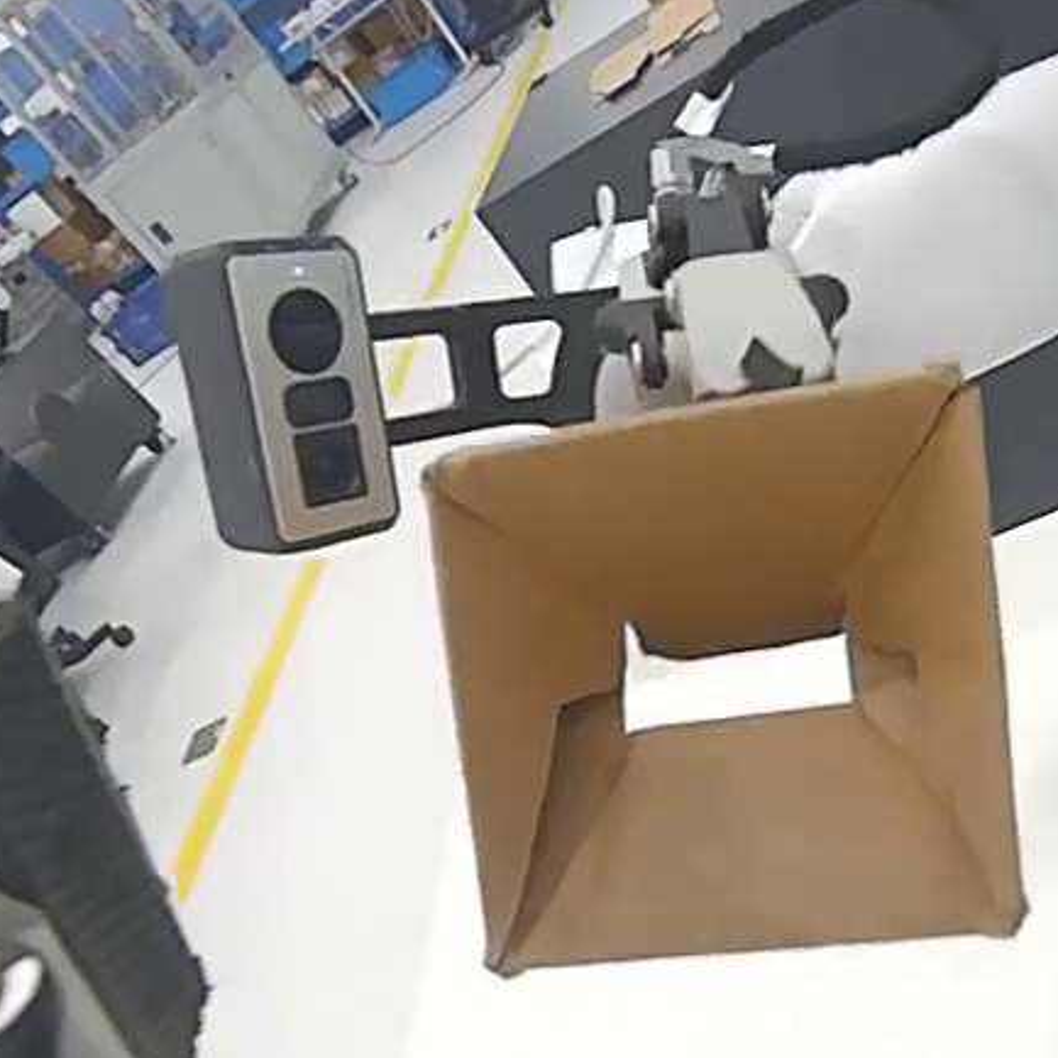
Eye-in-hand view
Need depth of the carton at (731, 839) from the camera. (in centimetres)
18.2

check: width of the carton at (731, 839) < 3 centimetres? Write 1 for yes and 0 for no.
0

